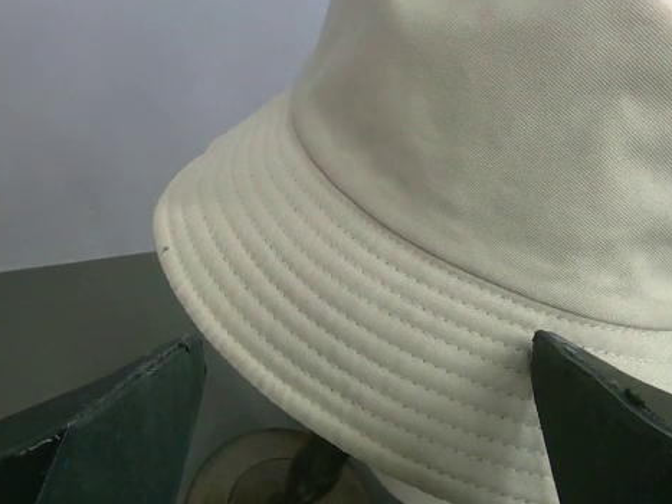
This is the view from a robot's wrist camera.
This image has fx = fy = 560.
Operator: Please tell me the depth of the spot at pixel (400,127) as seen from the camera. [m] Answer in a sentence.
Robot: Along the camera's viewing axis, the spot at pixel (400,127) is 0.162 m out.
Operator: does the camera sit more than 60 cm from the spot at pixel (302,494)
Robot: No
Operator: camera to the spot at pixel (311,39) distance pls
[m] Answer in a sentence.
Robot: The distance from the camera to the spot at pixel (311,39) is 0.538 m.
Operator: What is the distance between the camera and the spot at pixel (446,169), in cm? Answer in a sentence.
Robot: The spot at pixel (446,169) is at a depth of 15.6 cm.
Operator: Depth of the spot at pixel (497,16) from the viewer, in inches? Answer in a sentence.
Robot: From the viewpoint of this photo, the spot at pixel (497,16) is 5.7 in away.
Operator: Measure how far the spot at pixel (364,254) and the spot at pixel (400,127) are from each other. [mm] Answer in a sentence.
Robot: The distance from the spot at pixel (364,254) to the spot at pixel (400,127) is 38 mm.
